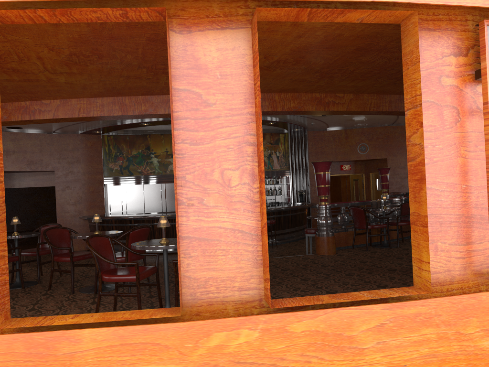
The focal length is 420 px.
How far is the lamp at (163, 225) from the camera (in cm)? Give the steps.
Opposite edges: (164, 216), (162, 245)
True size: about 28.6 cm
Apparent size = sqrt((164 - 162)^2 + (245 - 216)^2) = 29 px
Depth = focal length * true size / apparent size = 420 * 28.6 / 29 = 414.2 cm
